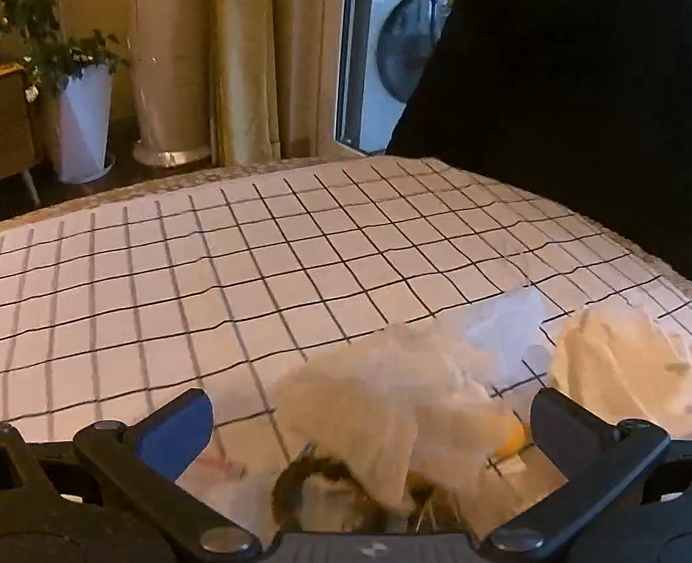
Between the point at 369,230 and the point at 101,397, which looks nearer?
the point at 101,397

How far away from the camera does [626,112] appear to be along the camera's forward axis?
0.555m

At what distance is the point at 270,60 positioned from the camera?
1.464 metres

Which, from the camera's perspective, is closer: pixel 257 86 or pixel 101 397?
pixel 101 397

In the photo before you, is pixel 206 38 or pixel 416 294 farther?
pixel 206 38

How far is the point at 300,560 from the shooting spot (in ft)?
0.196

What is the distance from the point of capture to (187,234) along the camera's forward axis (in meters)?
0.474

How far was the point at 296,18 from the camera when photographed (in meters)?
1.402

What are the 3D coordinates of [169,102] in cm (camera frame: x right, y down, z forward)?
(-60.5, -60.4, 153.4)

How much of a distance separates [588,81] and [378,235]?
0.380 metres

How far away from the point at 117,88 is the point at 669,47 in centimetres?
172.2

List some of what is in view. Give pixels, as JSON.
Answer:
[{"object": "crumpled white bag", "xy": [398, 397]}, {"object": "dark ring", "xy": [311, 486]}]

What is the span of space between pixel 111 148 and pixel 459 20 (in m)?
1.489

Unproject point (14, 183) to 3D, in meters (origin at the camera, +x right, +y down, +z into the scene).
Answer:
(-1.159, -0.334, 1.420)

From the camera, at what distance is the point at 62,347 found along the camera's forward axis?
342 millimetres

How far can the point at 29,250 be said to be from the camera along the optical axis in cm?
43.8

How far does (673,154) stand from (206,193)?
598 mm

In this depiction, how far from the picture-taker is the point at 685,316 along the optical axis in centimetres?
40.3
